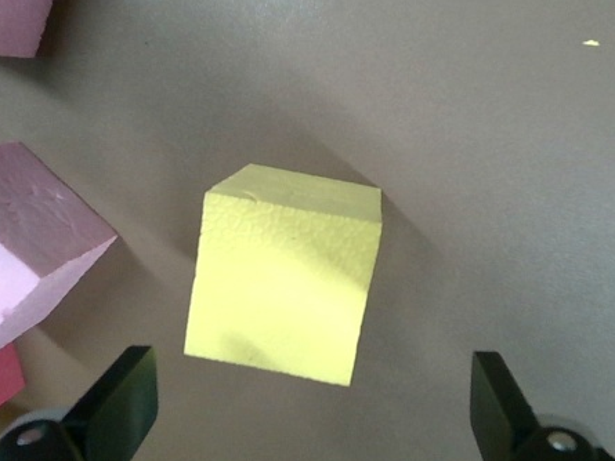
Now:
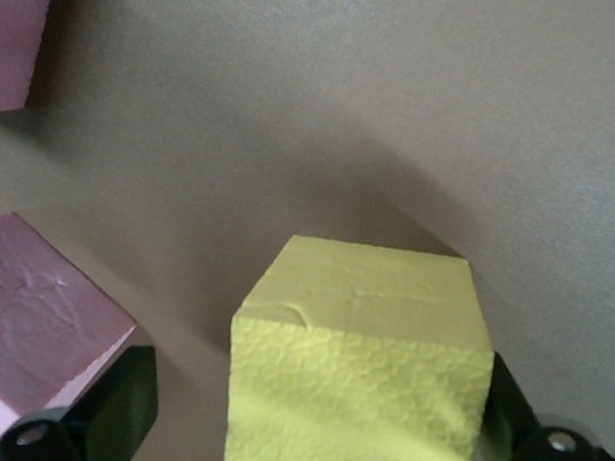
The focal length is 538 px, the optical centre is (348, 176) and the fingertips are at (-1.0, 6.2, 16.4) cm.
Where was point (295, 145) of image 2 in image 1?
[249, 93]
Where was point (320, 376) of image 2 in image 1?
[263, 238]
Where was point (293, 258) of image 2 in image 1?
[249, 174]
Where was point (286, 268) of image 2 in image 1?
[244, 177]
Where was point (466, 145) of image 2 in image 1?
[378, 97]
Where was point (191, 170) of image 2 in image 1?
[168, 111]
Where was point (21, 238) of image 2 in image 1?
[27, 160]
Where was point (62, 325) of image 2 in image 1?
[62, 224]
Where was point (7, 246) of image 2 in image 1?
[17, 164]
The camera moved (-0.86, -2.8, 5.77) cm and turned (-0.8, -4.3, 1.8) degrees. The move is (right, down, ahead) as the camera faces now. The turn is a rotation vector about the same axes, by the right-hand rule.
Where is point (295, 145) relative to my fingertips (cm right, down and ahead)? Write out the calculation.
Match in image 1: (249, 93)
Lens distortion: small
Corrected for the turn = (249, 93) rotated by (0.8, 4.3, -1.8) degrees = (287, 89)
Shift in y = 89 - 145 = -56 px
Pixels from centre = 89 - 176 = -87 px
Depth = (focal length × move down - pixels from centre × move ahead) / shift = (538 × (-2.8) - (-87) × 5.77) / (-56) = (-1506.4 - (-501.99)) / (-56) = -1004.41 / (-56) = 17.9 cm
Right of the camera = (x - centre x) × depth / focal length = (295 - 348) × 17.9 / 538 = -1.8 cm
Down from the camera = (y - centre y) × depth / focal length = (145 - 176) × 17.9 / 538 = -1.0 cm
From the fingertips = (right, down, depth) - fingertips = (-1.8, -1.0, 17.9) - (-1.0, 6.2, 16.4) = (-0.8, -7.2, 1.5) cm
Between the fingers? no
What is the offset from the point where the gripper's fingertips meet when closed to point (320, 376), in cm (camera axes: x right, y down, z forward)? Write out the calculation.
Match in image 1: (263, 238)
Lens distortion: small
Corrected for the turn = (263, 238) rotated by (0.8, 4.3, -1.8) degrees = (306, 232)
Shift in y = 232 - 376 = -144 px
Pixels from centre = 232 - 176 = 56 px
Depth = (focal length × move down - pixels from centre × move ahead) / shift = (538 × (-2.8) - 56 × 5.77) / (-144) = (-1506.4 - 323.12) / (-144) = -1829.52 / (-144) = 12.7 cm
Right of the camera = (x - centre x) × depth / focal length = (320 - 348) × 12.7 / 538 = -0.7 cm
Down from the camera = (y - centre y) × depth / focal length = (376 - 176) × 12.7 / 538 = 4.7 cm
From the fingertips = (right, down, depth) - fingertips = (-0.7, 4.7, 12.7) - (-1.0, 6.2, 16.4) = (0.3, -1.5, -3.7) cm
Between the fingers? maybe
